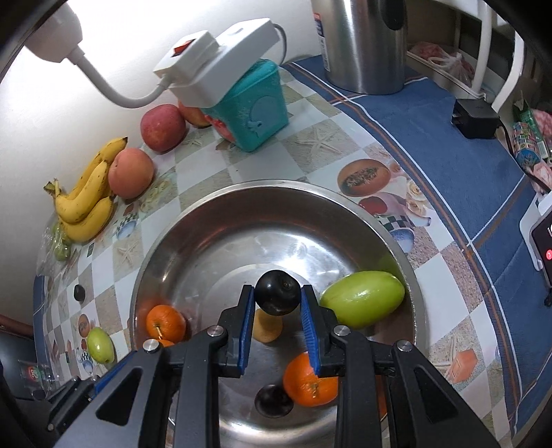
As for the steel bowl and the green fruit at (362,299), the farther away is the steel bowl.
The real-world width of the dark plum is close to 1.0 inches.
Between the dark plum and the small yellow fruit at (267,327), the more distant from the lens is the small yellow fruit.
